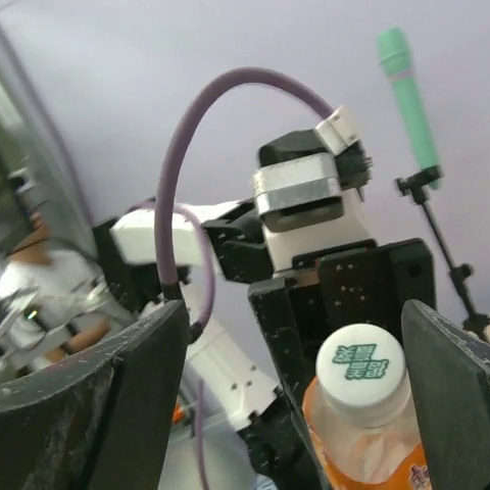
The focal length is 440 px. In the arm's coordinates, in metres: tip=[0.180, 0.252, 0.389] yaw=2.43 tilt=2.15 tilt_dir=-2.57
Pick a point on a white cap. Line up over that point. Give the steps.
White cap: pixel (362, 380)
Where the gripper would land: (351, 430)
Error right in the image ≈ 0.013 m
Error up in the image ≈ -0.013 m (measured parallel to the ground, though from here the point appears above the landing spot)
Image right, in the arm's axes = (cos(yaw), sin(yaw)) = (cos(2.43), sin(2.43)) = (-0.757, 0.653)
Image up, in the arm's axes = (-sin(yaw), cos(yaw)) = (-0.653, -0.757)
Move = error right × image right + error up × image up = 0.013 × (-0.757, 0.653) + (-0.013) × (-0.653, -0.757) = (-0.001, 0.018) m
Goal = tip + move = (0.180, 0.252) + (-0.001, 0.018) = (0.179, 0.270) m
Length of the move = √((-0.001)² + 0.018²) = 0.018 m
Lined up already (within 0.02 m)? 0.018 < 0.02, so yes
